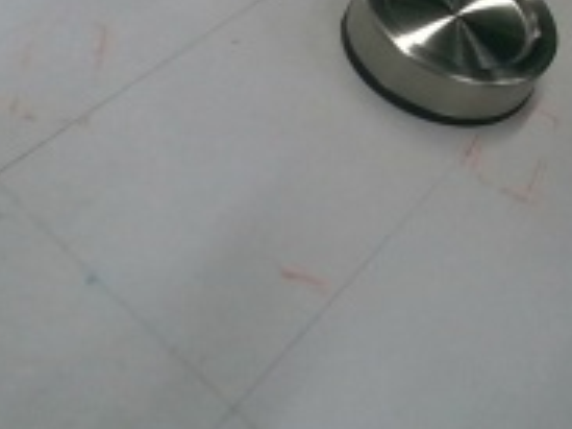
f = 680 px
<question>Is the spot at 92,258 or the spot at 454,220 the nearer one?</question>
<answer>The spot at 92,258.</answer>
<question>Estimate depth: the spot at 548,98. Give it in m.</question>
<answer>About 0.254m.</answer>
<question>Compute the depth of the spot at 329,4 in camera coordinates. Give it in m.</question>
<answer>About 0.256m.</answer>
<question>is the spot at 282,45 nearer to camera compared to the spot at 373,223
Write 1 for yes and 0 for no.</question>
<answer>0</answer>
<question>What distance separates the spot at 26,211 from the camera? Give it in m.</question>
<answer>About 0.183m.</answer>
